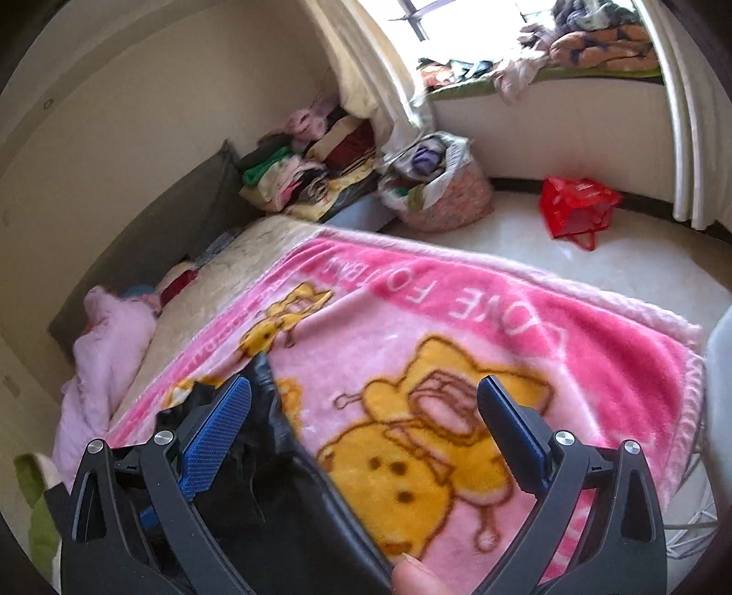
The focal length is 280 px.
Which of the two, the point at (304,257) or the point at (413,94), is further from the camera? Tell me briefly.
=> The point at (413,94), I'd say.
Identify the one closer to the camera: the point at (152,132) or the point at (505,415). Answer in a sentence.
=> It looks like the point at (505,415) is nearer.
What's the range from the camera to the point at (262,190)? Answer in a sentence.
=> That's 1.4 m.
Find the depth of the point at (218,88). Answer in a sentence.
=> Its depth is about 1.5 m.
